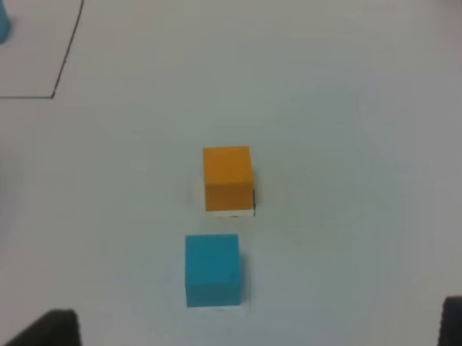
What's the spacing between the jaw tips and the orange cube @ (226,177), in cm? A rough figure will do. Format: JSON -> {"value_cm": 30}
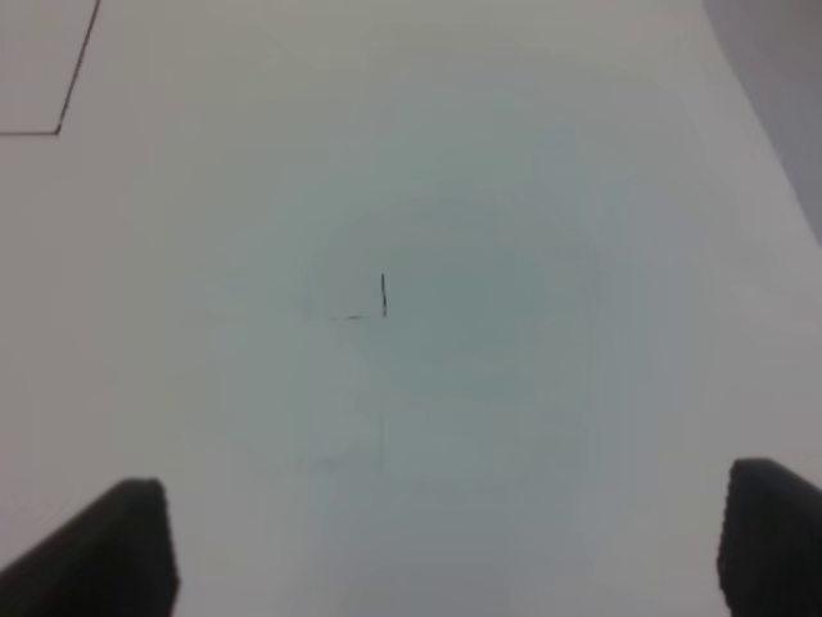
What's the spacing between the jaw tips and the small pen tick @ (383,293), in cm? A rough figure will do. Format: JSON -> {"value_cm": 33}
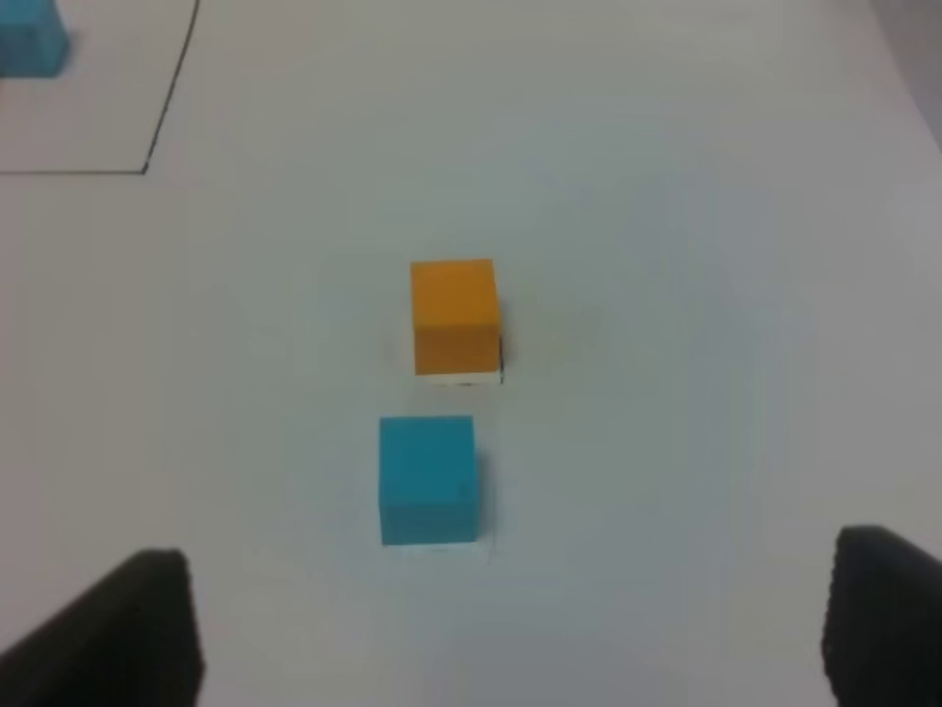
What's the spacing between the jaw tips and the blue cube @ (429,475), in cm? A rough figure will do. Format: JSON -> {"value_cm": 25}
